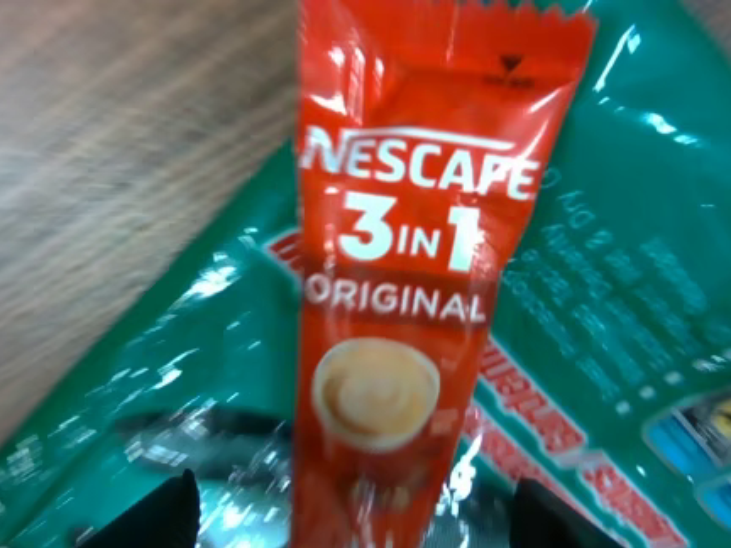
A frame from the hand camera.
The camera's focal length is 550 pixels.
How far must the arm move sideways so the gripper is aligned with the green foil pouch located at (687, 389)? Use cm. Tell me briefly. It's 5.4cm to the right.
From the jaws, how far left or right is the red packet located at (439, 78)? Use cm. Tell me briefly. Looks like 1.0cm to the right.
